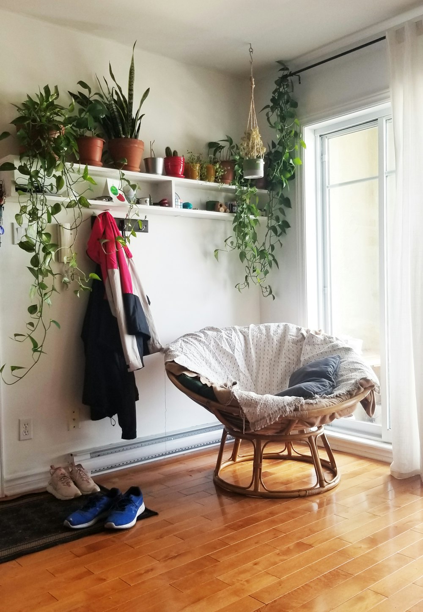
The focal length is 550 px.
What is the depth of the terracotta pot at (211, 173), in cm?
368.2
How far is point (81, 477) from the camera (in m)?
2.982
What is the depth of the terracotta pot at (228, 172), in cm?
380.1
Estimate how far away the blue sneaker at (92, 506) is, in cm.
258.4
